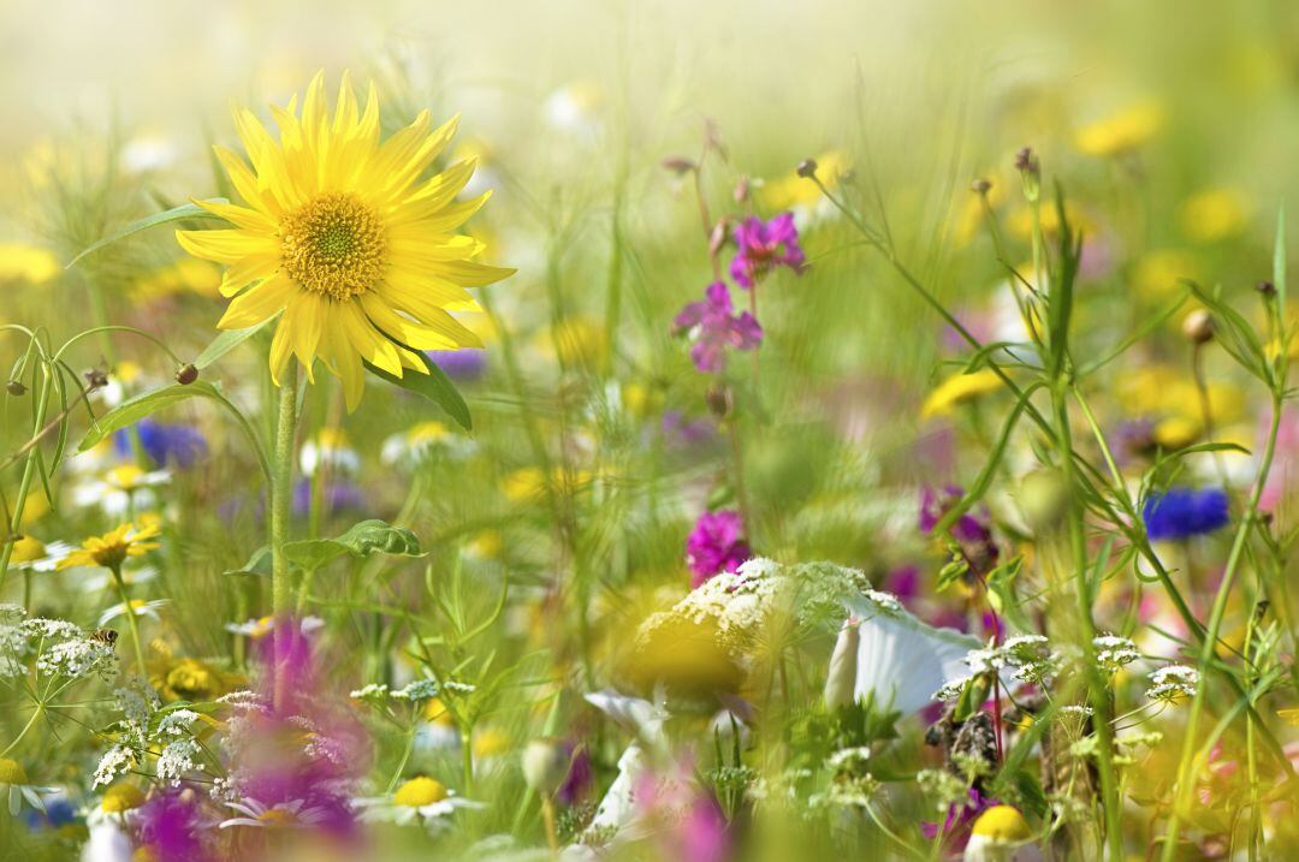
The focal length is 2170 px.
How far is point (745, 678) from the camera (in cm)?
72.2
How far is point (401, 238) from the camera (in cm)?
71.2
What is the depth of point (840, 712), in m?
0.714
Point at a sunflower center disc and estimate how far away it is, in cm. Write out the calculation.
Pixel: (334, 245)
Edge pixels: (297, 209), (373, 285)
Size in the image = sqrt((373 - 297)^2 + (285 - 209)^2) = 107 px
True size: about 3.4 cm
Distance from the camera = focal length * true size / size in the image = 2170 * 3.4 / 107 = 69.0 cm
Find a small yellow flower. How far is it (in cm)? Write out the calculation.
Pixel: (112, 548)
Edge pixels: (59, 565), (158, 534)
Size in the image = sqrt((158 - 59)^2 + (565 - 534)^2) = 104 px
True size: about 3.8 cm
Distance from the camera = focal length * true size / size in the image = 2170 * 3.8 / 104 = 79.3 cm
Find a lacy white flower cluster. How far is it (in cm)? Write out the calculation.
Pixel: (765, 596)
Edge pixels: (640, 628), (895, 599)
Size in the image = sqrt((895 - 640)^2 + (628 - 599)^2) = 257 px
True size: about 8.3 cm
Distance from the camera = focal length * true size / size in the image = 2170 * 8.3 / 257 = 70.1 cm
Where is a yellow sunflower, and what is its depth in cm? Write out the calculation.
Pixel: (345, 239)
Edge pixels: (239, 107), (426, 372)
Size in the image = sqrt((426 - 239)^2 + (372 - 107)^2) = 324 px
True size: about 10.4 cm
Distance from the camera = focal length * true size / size in the image = 2170 * 10.4 / 324 = 69.7 cm
